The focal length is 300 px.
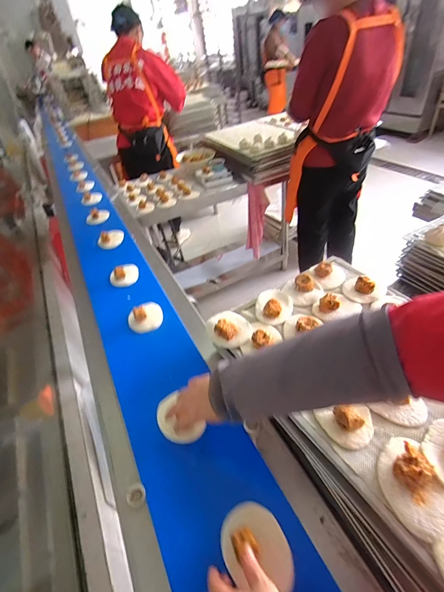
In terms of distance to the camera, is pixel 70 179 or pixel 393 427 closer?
pixel 393 427

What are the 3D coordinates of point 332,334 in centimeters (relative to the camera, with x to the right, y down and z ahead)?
(12.4, 4.3, 33.3)

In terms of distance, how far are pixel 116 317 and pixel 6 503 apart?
2.506ft

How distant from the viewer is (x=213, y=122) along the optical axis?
2532mm

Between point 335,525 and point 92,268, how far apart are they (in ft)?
3.10

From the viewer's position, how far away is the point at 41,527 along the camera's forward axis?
0.86m

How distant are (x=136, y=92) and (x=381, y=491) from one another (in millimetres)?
2156

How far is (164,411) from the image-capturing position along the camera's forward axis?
56.7 cm

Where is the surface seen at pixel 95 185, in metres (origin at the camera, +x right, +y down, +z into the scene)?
(-0.683, -0.603, 1.665)

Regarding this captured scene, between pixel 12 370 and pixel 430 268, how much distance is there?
5.368 feet

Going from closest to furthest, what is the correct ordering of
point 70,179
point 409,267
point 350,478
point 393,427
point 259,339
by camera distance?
point 350,478, point 393,427, point 259,339, point 409,267, point 70,179

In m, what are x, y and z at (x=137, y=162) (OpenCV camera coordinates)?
(-0.588, -0.939, 2.148)

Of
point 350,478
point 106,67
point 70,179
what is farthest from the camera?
point 106,67

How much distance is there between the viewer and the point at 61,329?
4.736ft

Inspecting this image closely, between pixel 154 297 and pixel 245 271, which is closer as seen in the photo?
pixel 154 297

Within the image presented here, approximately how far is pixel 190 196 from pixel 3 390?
3.907ft

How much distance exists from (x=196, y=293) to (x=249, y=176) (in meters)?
0.79

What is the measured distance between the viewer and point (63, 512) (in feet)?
2.93

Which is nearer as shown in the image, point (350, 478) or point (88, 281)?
point (350, 478)

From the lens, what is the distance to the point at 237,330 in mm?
619

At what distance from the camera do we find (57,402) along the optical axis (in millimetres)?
1171

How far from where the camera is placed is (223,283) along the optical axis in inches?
81.14

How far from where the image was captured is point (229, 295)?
2.03 meters
